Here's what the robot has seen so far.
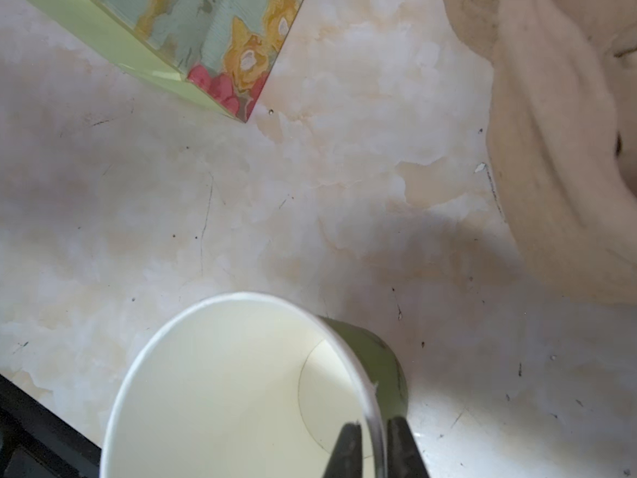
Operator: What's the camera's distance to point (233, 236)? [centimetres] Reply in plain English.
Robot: Somewhere near 25.0 centimeters.
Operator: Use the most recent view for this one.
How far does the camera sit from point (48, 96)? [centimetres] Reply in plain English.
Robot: It's 33.9 centimeters away.
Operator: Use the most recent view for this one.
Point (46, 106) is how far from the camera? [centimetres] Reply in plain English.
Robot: It's about 33.7 centimeters away.
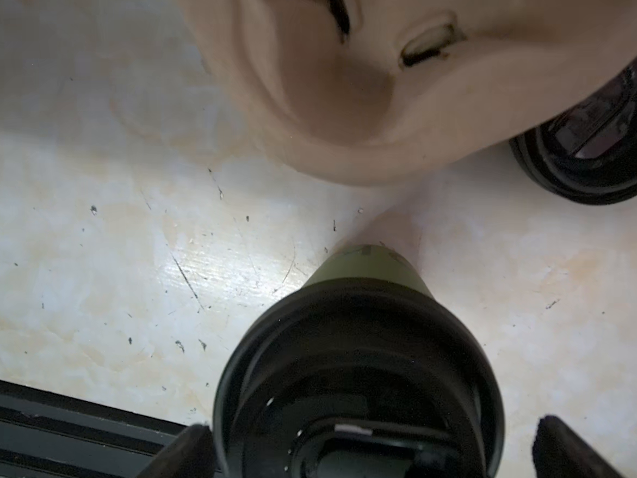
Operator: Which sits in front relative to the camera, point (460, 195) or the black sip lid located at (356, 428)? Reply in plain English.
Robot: Pretty sure it's the black sip lid located at (356, 428).
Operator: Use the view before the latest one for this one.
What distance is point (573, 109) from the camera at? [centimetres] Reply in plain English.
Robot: It's about 7.5 centimeters away.
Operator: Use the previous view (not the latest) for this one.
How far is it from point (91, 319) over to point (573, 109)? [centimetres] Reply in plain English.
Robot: It's about 30.5 centimeters.
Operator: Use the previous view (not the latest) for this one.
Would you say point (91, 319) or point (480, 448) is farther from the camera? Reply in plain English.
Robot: Point (91, 319) lies farther out.
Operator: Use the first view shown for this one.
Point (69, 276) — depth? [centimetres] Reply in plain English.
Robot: It's roughly 29.5 centimeters from the lens.
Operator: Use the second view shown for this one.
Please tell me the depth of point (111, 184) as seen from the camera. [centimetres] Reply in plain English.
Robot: Approximately 22.9 centimeters.
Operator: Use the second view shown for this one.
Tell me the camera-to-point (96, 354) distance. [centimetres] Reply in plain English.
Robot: The camera is 25.5 centimeters from point (96, 354).
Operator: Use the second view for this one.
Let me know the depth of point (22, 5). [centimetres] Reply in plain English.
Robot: It's roughly 21.5 centimeters from the lens.
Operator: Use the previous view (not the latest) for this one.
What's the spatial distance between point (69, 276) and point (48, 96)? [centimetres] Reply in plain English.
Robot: approx 15.0 centimeters
